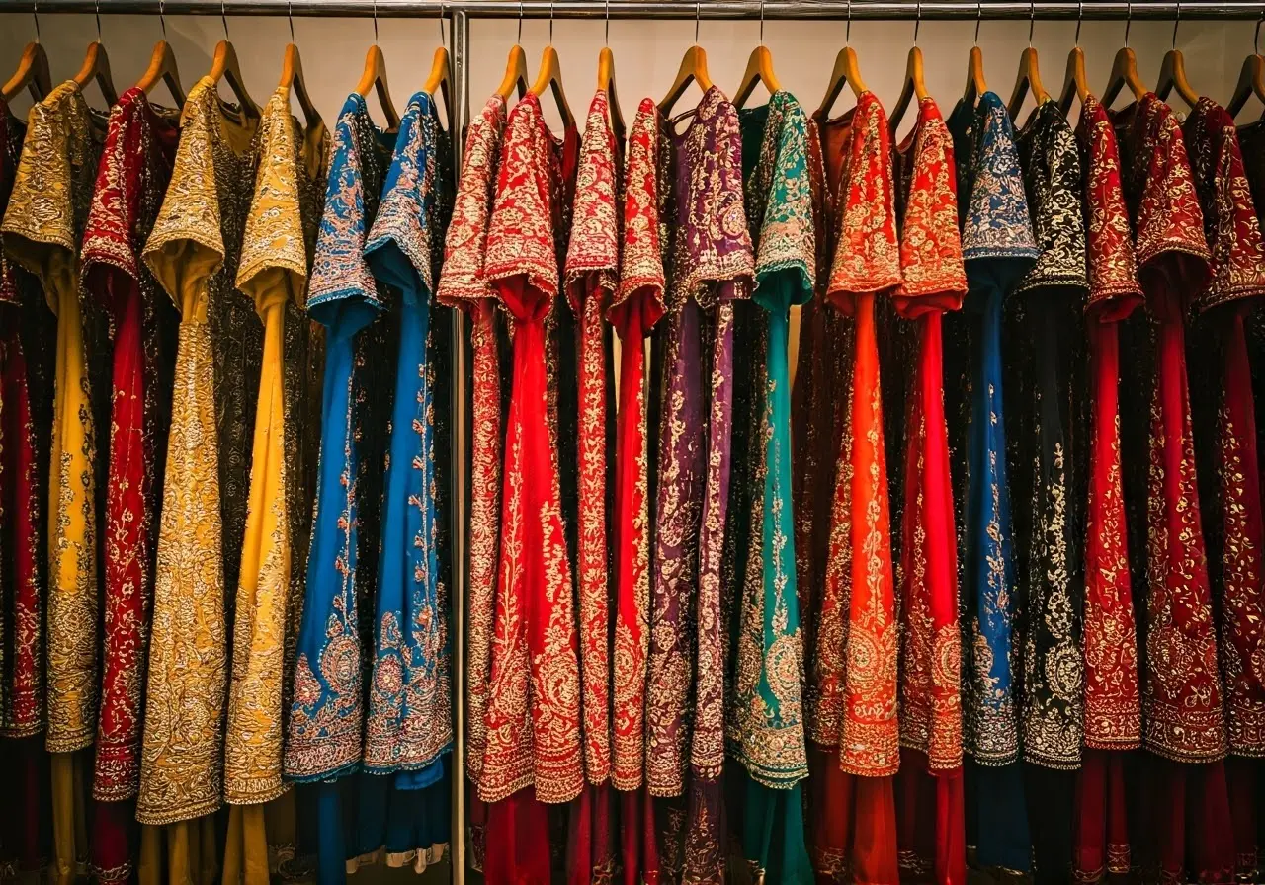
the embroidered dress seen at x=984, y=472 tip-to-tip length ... 118 cm
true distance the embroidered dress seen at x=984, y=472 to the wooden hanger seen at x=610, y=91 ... 85 cm
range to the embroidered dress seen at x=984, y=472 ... 125 cm
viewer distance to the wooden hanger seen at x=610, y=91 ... 133 cm
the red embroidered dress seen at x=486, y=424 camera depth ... 123 cm
